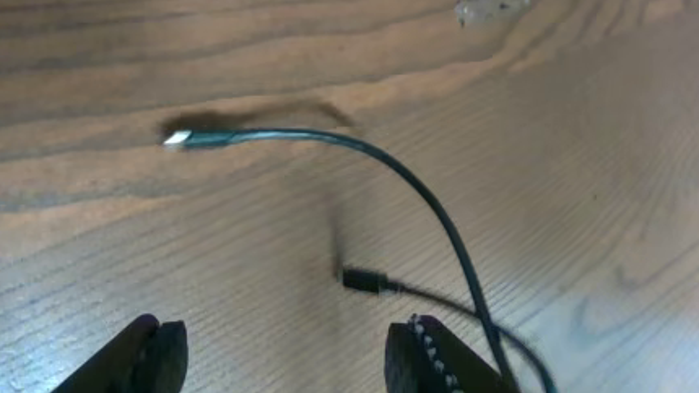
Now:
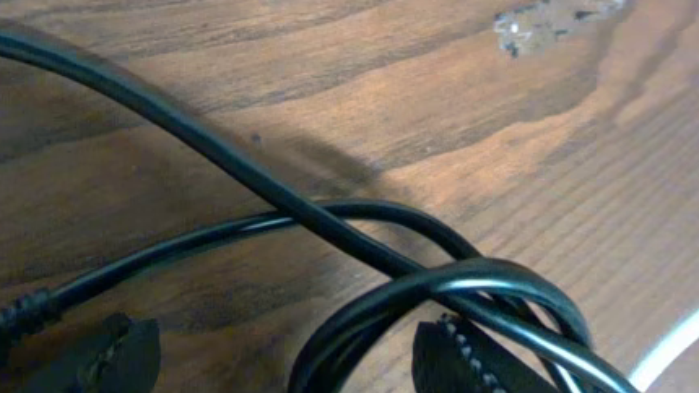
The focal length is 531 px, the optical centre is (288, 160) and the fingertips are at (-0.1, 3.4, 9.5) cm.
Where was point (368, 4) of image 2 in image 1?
out of view
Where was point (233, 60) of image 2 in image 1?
[338, 11]
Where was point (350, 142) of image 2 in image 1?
[379, 58]
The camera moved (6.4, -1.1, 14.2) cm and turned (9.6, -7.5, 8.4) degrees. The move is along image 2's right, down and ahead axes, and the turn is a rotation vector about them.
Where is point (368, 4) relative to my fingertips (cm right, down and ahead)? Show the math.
Match in image 1: out of view, so can't triangulate
Depth ≈ 15.0 cm
Right of the camera = (x - centre x) · depth / focal length = (368 - 288) · 15.0 / 531 = 2.3 cm
Down from the camera = (y - centre y) · depth / focal length = (4 - 160) · 15.0 / 531 = -4.4 cm
From the fingertips = (right, down, depth) - fingertips = (2.3, -4.4, 15.0) - (-0.1, 3.4, 9.5) = (2.4, -7.8, 5.5) cm
If I closed now, would that point be between the fingertips? no
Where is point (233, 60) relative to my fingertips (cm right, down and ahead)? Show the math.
Match in image 1: (338, 11)
Lens distortion: small
Corrected for the turn = (338, 11) rotated by (-9.6, 7.5, -8.4) degrees = (391, 91)
Disparity in x = 391 - 233 = 158 px
Pixels from centre = 391 - 288 = 103 px
Depth = (focal length · move right - pixels from centre · move ahead) / disparity = (531 · 6.4 - 103 · 14.2) / 158 = (3398.4 - 1462.6) / 158 = 1935.8 / 158 = 12.3 cm
Right of the camera = (x - centre x) · depth / focal length = (233 - 288) · 12.3 / 531 = -1.3 cm
Down from the camera = (y - centre y) · depth / focal length = (60 - 160) · 12.3 / 531 = -2.3 cm
From the fingertips = (right, down, depth) - fingertips = (-1.3, -2.3, 12.3) - (-0.1, 3.4, 9.5) = (-1.2, -5.7, 2.8) cm
If I closed now, would that point be between the fingertips? no
